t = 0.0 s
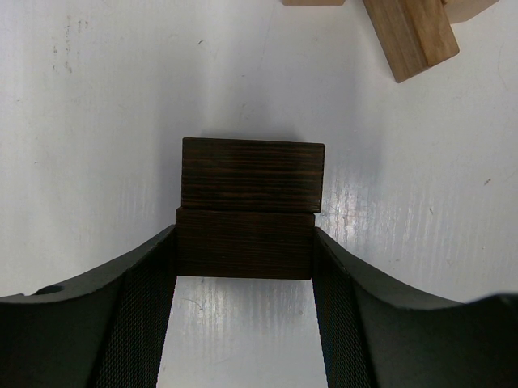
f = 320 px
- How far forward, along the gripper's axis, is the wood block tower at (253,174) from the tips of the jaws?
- 9 mm
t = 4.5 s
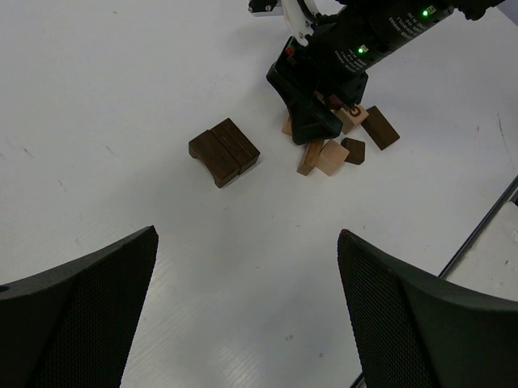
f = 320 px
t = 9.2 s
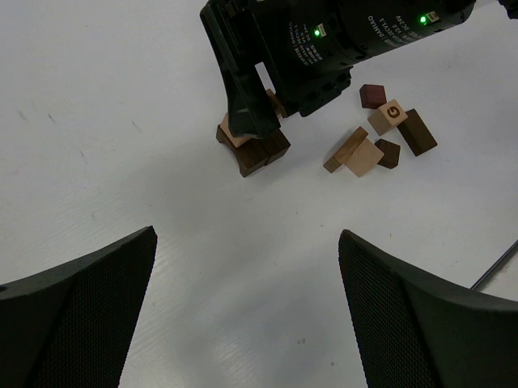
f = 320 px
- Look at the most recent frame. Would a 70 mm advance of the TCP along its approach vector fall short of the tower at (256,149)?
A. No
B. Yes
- B
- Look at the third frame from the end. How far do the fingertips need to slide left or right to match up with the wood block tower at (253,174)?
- 4 mm right
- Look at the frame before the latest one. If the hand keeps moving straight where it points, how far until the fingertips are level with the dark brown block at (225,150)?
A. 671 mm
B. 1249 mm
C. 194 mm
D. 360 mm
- C
